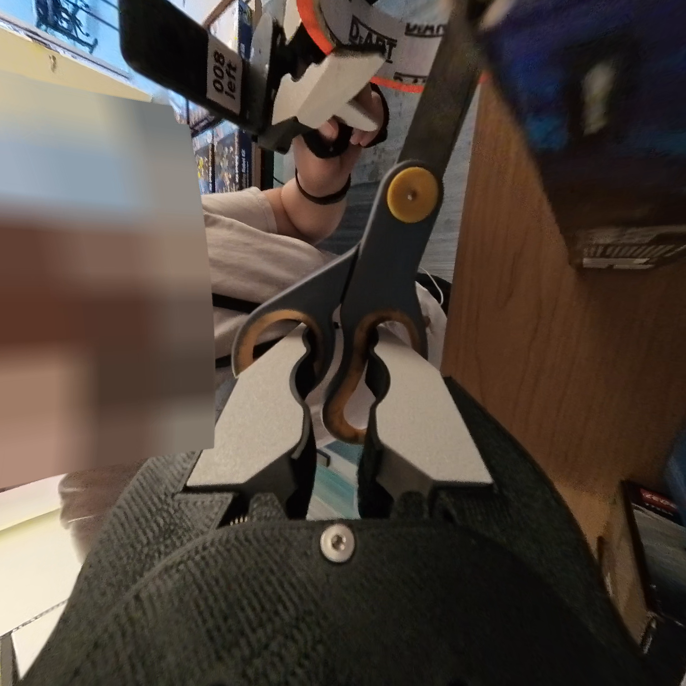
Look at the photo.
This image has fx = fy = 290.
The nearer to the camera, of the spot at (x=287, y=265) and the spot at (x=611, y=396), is the spot at (x=611, y=396).
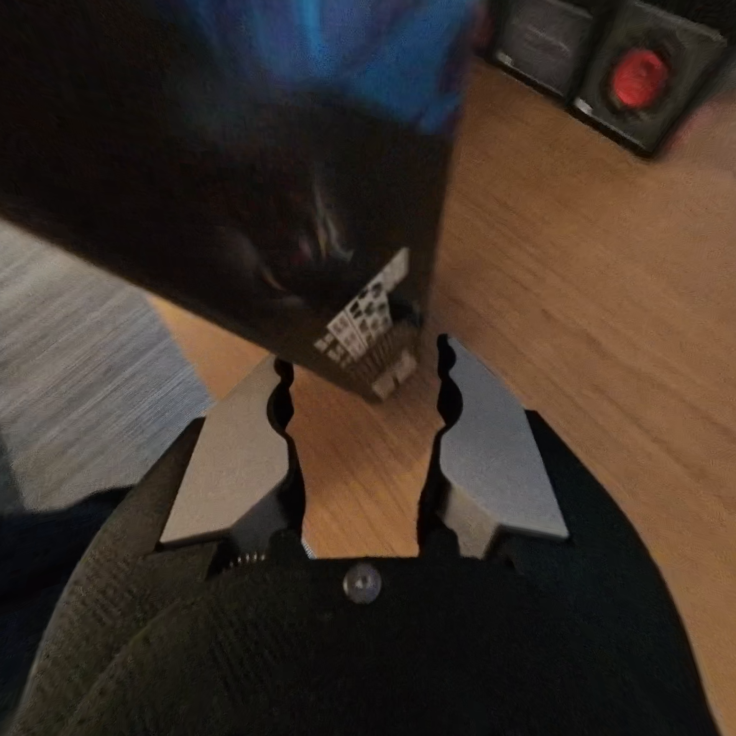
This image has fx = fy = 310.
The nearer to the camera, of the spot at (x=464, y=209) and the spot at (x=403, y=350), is the spot at (x=403, y=350).
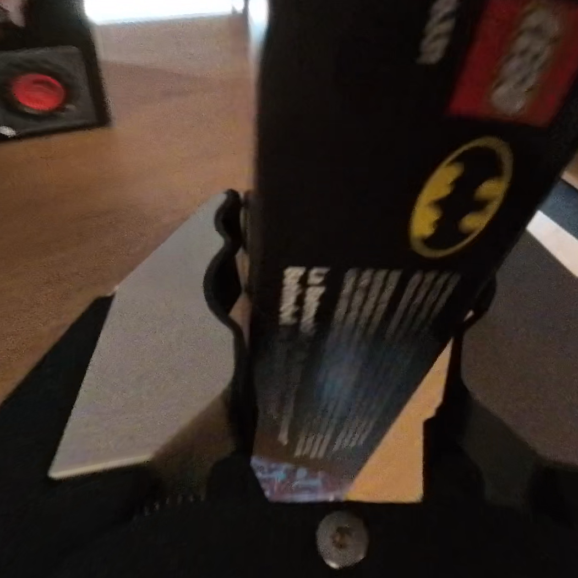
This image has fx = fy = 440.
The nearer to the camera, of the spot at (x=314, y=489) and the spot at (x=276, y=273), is the spot at (x=276, y=273).
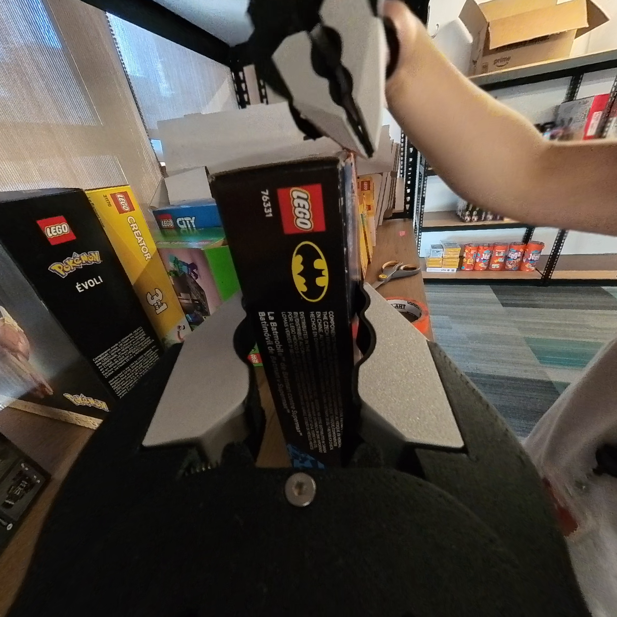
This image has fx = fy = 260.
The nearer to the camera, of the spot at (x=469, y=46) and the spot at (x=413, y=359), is the spot at (x=413, y=359).
